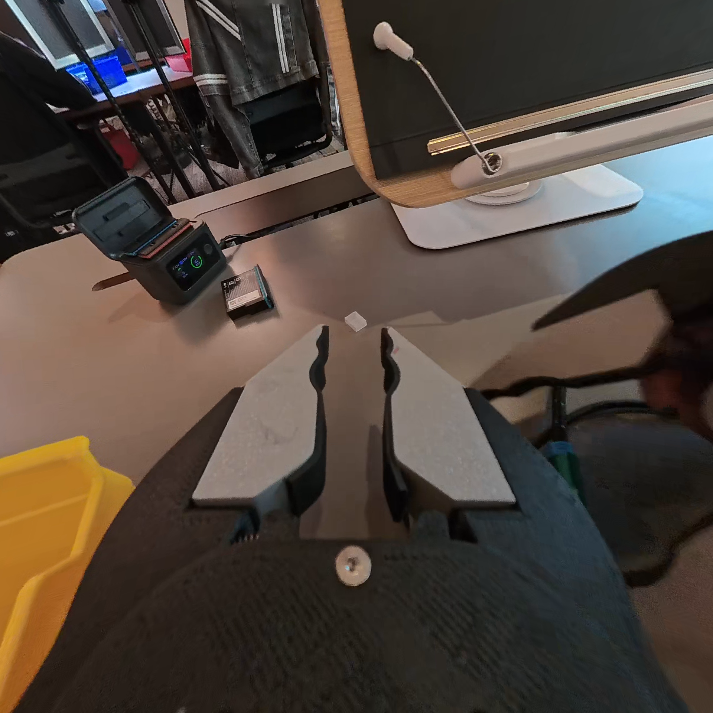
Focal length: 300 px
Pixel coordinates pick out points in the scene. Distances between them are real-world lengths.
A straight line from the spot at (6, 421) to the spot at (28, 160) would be 190.9 cm long.
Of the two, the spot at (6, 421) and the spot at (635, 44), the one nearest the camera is the spot at (635, 44).
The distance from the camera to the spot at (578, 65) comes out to 17.6 cm.
